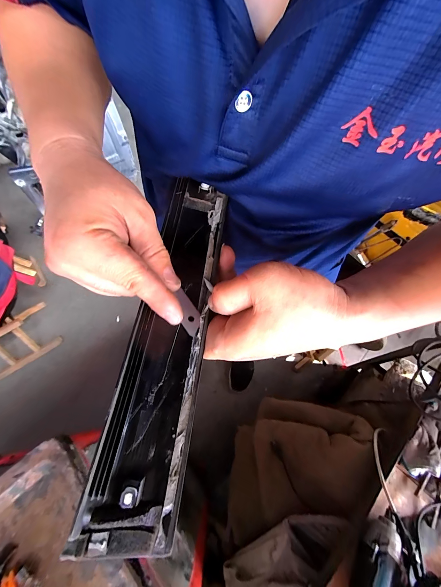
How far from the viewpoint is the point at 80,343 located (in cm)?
119.9

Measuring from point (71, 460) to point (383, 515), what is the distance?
0.577m

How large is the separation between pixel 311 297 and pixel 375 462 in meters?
0.588

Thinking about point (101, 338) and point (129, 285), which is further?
point (101, 338)

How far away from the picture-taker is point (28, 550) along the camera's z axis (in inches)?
14.07

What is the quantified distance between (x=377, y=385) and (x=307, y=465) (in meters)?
0.545

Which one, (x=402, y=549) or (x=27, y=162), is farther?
(x=27, y=162)

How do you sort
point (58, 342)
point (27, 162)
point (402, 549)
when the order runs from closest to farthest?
point (402, 549) → point (27, 162) → point (58, 342)

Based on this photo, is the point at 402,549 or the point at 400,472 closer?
the point at 402,549

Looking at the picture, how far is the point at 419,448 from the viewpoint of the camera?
0.512 metres

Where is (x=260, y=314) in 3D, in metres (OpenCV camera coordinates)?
(0.028, 0.014, 0.170)

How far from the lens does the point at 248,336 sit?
173 millimetres

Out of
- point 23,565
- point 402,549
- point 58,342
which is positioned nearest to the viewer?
point 23,565

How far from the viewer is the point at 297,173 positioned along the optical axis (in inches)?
6.84

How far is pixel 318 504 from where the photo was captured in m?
0.566

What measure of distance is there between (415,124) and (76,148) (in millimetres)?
218

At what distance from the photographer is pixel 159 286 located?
18.2 cm

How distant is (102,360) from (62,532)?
2.991 ft

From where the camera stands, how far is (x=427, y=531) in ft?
1.533

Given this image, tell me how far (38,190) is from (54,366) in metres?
0.781

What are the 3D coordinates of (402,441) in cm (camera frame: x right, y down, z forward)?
(39.5, 32.2, 53.3)

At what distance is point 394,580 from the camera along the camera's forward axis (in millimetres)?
409

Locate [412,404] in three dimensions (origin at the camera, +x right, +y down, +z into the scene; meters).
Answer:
(0.447, 0.259, 0.573)
